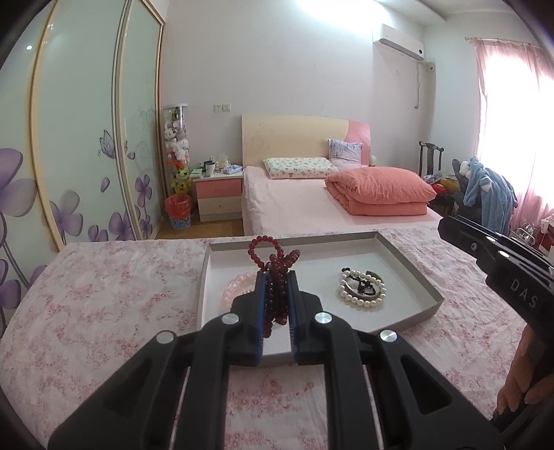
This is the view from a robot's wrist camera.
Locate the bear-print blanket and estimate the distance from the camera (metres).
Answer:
I can't answer that: there isn't a bear-print blanket in the photo.
